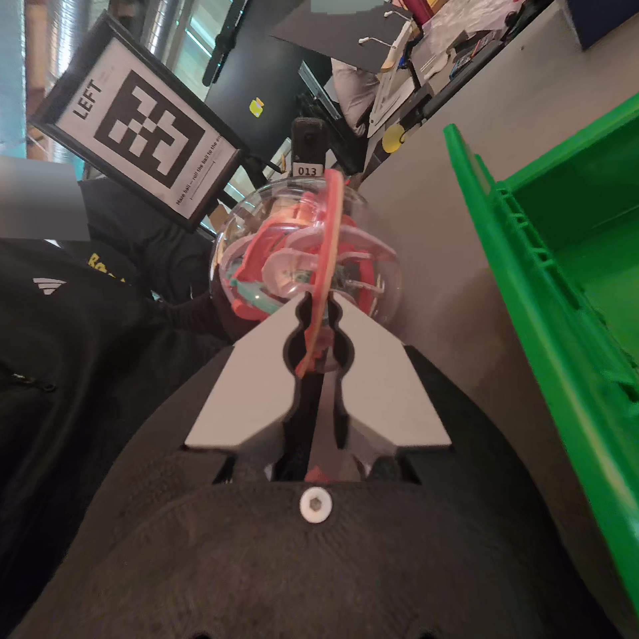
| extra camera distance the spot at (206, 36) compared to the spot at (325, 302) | 367.9 cm. |
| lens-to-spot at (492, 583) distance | 4.1 cm. |
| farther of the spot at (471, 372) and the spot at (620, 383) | The spot at (471, 372). |
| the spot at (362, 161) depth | 200.1 cm. |
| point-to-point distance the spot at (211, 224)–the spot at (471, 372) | 164.0 cm. |
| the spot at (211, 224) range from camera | 152.7 cm. |
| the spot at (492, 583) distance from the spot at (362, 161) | 232.8 cm. |
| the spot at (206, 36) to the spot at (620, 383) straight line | 576.7 cm. |
